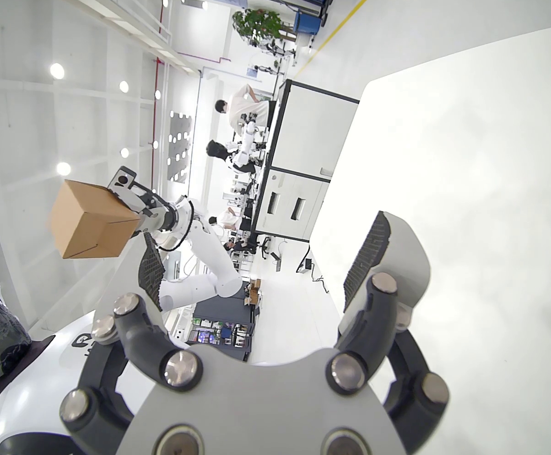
How far is pixel [108, 115] away from pixel [183, 100]?
a) 23.91m
b) 11.66m
c) 2.77m
d) 5.69m
c)
How far is pixel [32, 256] away from pixel [197, 43]?
a) 3.25m
b) 6.35m
b)
How far is pixel [306, 261] away from pixel [206, 120]?
a) 10.47m
b) 3.07m
c) 1.66m
d) 5.67m
d)
Tell me how far into the scene pixel [197, 43] sits, measured from the camera.
a) 3.10m
b) 5.63m
b)
Given pixel [32, 256] and pixel [108, 115], return the one closer to the camera.
a) pixel [32, 256]
b) pixel [108, 115]
a)
Which is more close to camera, pixel [306, 261] or pixel [183, 100]?
a) pixel [183, 100]
b) pixel [306, 261]
b)
Who's closer to the camera, pixel [206, 120] or pixel [47, 121]?
a) pixel [206, 120]
b) pixel [47, 121]
b)
